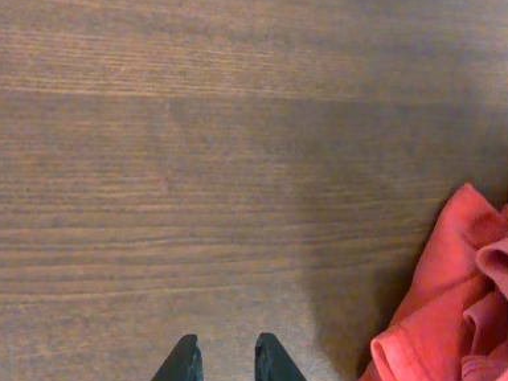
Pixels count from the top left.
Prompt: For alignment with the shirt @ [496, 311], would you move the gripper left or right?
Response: Right.

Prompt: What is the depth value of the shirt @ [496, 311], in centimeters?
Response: About 22.4 centimetres.

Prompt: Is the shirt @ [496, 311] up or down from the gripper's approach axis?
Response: Down.

